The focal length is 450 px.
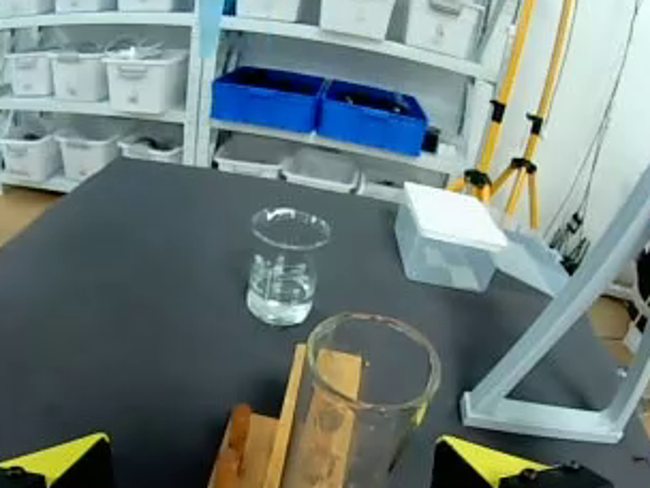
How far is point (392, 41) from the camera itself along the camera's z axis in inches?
62.18

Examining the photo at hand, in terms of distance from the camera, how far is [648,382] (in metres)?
1.66

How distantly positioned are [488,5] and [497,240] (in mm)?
1838

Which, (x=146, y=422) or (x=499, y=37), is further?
(x=499, y=37)

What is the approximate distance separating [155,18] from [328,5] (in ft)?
2.30

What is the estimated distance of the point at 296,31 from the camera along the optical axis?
1.59 metres

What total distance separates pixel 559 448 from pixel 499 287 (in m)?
0.23

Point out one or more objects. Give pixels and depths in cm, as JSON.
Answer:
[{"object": "small white box", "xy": [450, 234], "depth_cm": 46.1}]

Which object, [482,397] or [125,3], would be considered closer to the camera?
[482,397]

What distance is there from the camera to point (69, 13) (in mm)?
1568

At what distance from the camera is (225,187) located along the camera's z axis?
2.028 ft

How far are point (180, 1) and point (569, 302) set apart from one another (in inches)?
75.99

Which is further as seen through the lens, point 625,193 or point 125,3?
point 625,193

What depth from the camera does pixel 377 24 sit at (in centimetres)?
150.6

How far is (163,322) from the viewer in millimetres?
358

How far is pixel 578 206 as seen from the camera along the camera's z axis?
7.539ft

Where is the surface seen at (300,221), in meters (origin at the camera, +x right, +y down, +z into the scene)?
(-0.021, -0.019, 0.388)

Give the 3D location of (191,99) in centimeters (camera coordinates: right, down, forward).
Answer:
(-53.4, -60.3, 173.5)
